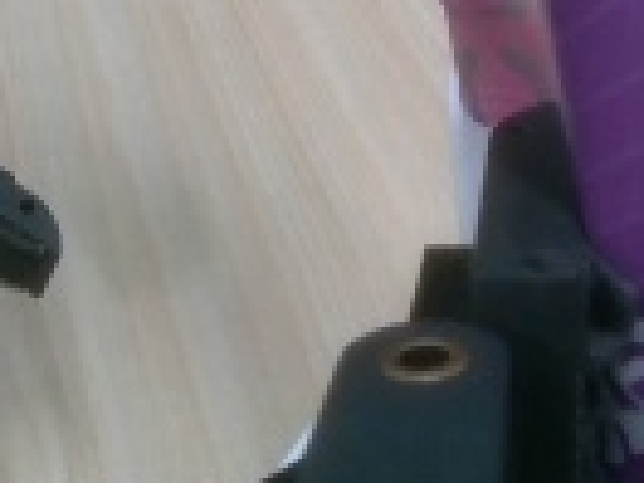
Q1. Would you say the point at (109, 295) is behind the point at (583, 470), depth-wise, from the camera's view? True or false?
A1. true

Q2. What's the distance from my viewpoint to the point at (329, 134)? Tell me briefly.
A2. 28cm, roughly.

Q3. Along the viewing direction, how far away is the point at (134, 319)? Tell me briefly.
A3. The camera is 26cm from the point at (134, 319).

Q4. Where along the depth axis is the point at (524, 300), counting from the camera? Tell me briefly.
A4. About 7cm from the camera.

Q5. how far away is the point at (246, 436) from the camera in this shot
Tell me briefly.
A5. 23cm or so.

